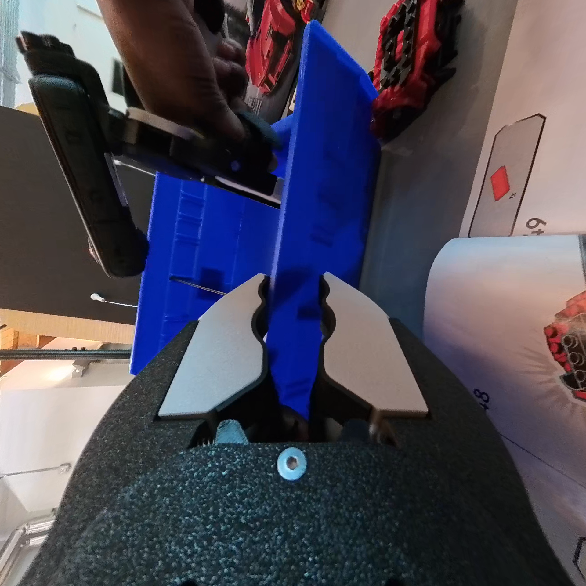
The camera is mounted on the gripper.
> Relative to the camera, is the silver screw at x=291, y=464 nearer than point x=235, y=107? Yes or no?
yes
